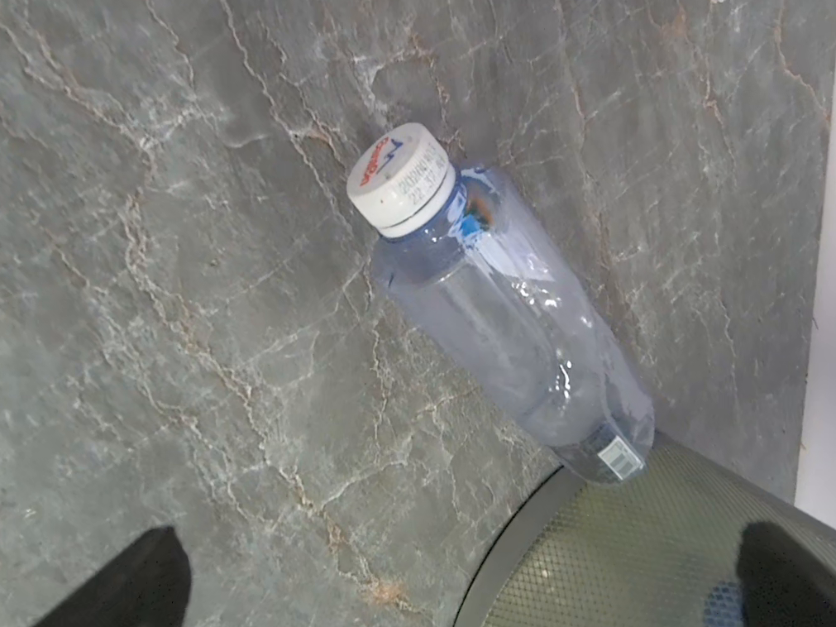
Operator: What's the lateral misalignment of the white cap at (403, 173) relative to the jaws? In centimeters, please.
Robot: left: 1.2 cm
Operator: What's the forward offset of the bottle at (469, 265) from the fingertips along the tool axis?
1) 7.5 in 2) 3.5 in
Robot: 2) 3.5 in
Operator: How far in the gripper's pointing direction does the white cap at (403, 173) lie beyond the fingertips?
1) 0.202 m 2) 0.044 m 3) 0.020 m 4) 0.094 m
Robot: 4) 0.094 m
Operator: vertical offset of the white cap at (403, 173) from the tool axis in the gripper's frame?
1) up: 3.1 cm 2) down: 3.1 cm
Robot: 1) up: 3.1 cm
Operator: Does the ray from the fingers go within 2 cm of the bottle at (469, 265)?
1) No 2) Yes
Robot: 2) Yes
